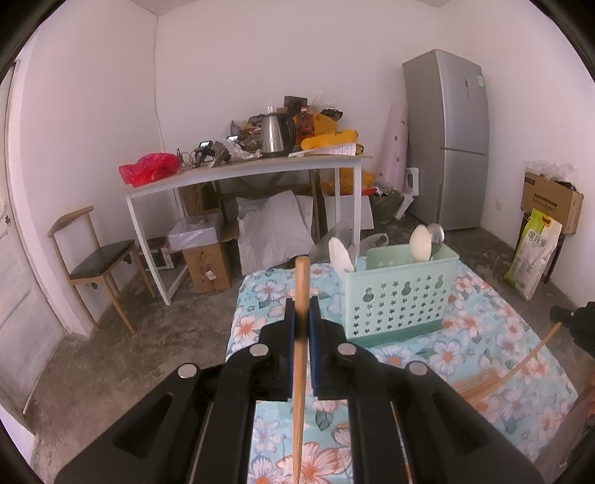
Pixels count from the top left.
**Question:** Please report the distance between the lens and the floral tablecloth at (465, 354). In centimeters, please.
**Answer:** 25.8 centimeters from the camera.

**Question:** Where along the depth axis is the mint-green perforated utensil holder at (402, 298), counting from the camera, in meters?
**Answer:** About 0.297 meters from the camera.

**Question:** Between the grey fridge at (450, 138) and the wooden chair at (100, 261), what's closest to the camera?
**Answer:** That would be the wooden chair.

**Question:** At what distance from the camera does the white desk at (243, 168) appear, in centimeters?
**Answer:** The white desk at (243, 168) sits about 83.7 centimeters away.

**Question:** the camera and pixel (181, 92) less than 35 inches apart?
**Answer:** no

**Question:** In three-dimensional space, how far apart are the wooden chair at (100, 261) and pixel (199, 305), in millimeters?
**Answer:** 628 millimeters or so.

